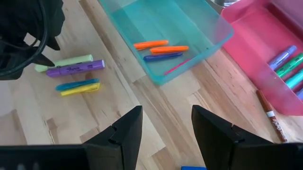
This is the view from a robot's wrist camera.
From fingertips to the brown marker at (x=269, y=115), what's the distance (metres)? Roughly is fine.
The fingertips are 0.29 m from the brown marker at (x=269, y=115).
